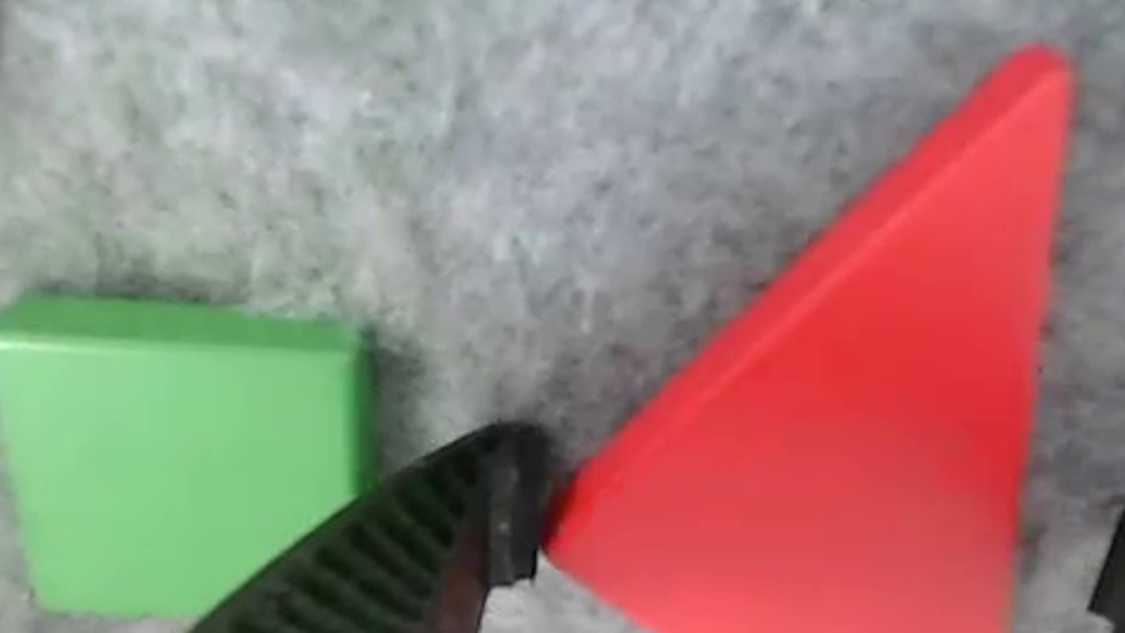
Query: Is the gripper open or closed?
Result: The gripper is open.
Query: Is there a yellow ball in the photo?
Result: No, there is no yellow ball in the photo.
Query: Let's figure out how wide the green square at (x=185, y=442) is.
Result: About 3.7cm.
Query: Checking: how far is the green square at (x=185, y=442) from the red triangle at (x=859, y=459)?
Result: About 6.8cm.
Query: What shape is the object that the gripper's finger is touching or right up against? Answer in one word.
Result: Triangle
